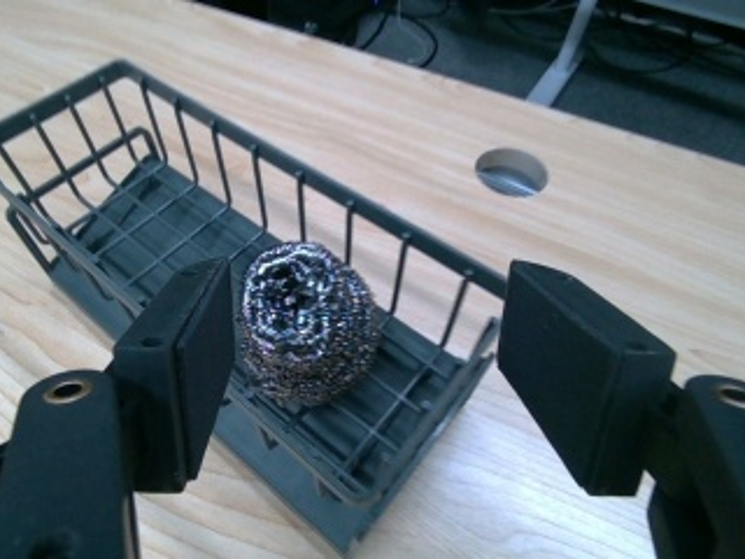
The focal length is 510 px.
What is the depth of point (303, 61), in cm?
44.0
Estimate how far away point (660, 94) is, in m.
1.445
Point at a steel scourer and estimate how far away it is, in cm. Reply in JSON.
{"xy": [308, 320], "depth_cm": 17.2}
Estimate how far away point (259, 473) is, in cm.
22.7
